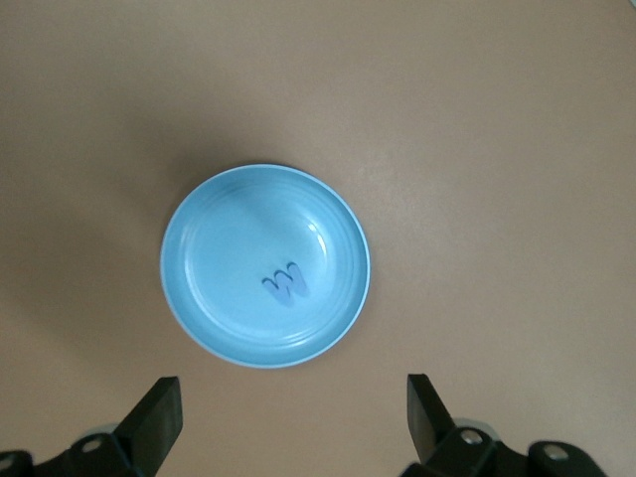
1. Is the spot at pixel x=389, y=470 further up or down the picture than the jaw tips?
down
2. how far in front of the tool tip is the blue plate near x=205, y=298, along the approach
218 millimetres
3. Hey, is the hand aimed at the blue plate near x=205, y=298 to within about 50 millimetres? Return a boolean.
false
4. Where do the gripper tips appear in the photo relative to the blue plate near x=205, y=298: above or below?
below
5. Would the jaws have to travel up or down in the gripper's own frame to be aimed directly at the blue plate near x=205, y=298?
down
